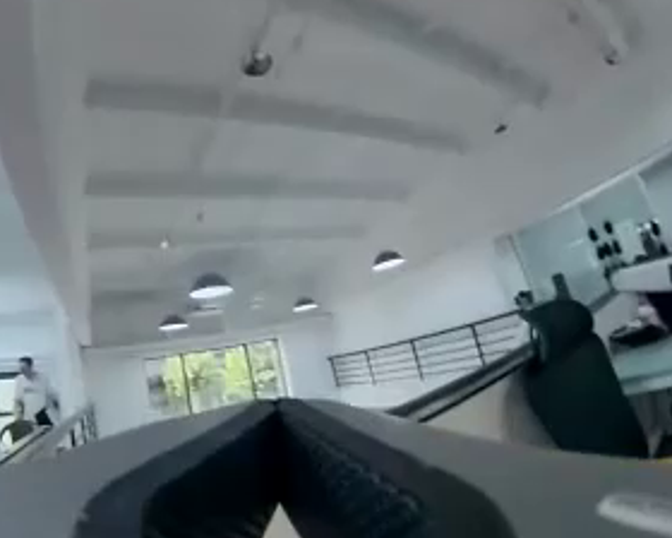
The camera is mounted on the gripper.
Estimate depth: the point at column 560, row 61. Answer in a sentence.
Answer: The z-distance from the camera to the point at column 560, row 61 is 3.99 meters.
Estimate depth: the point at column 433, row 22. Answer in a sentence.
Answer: The z-distance from the camera to the point at column 433, row 22 is 2.98 meters.
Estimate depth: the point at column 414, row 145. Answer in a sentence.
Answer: The z-distance from the camera to the point at column 414, row 145 is 5.08 meters.
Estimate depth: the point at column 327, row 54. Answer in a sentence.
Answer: The z-distance from the camera to the point at column 327, row 54 is 3.11 meters.
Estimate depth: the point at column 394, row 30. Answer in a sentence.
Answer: The z-distance from the camera to the point at column 394, row 30 is 2.86 meters.
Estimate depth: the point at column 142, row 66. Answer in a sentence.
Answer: The z-distance from the camera to the point at column 142, row 66 is 2.51 meters.
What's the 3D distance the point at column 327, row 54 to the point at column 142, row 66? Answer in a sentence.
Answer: The vector from the point at column 327, row 54 to the point at column 142, row 66 has a length of 1.73 meters.
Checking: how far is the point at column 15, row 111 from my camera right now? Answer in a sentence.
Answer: In this image, the depth of the point at column 15, row 111 is roughly 0.88 meters.
